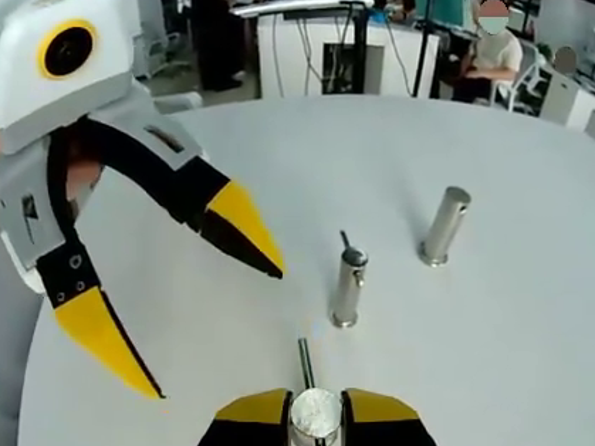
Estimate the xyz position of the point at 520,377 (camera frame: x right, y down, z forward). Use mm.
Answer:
(158, 103, 148)

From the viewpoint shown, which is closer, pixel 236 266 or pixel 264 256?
pixel 264 256

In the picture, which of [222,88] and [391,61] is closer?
[391,61]

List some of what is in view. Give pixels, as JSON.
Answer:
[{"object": "thin cotter pin", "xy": [306, 362]}]

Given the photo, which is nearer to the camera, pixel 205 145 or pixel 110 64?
pixel 110 64

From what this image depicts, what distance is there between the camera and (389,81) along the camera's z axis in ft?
6.066

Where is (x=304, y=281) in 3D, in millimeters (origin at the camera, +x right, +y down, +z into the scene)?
(5, 43, 215)

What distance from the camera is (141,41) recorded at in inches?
114.19

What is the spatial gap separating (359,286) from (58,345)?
23.2 cm

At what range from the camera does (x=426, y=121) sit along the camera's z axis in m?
0.432

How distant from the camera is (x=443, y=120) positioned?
0.446 m

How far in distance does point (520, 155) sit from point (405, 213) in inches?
11.74

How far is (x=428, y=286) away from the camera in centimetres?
20.9

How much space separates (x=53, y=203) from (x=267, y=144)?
29.1cm

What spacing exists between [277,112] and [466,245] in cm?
32.9

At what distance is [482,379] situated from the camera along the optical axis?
0.497 feet

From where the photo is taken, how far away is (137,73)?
312.7 cm

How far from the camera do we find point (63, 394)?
14.1 centimetres
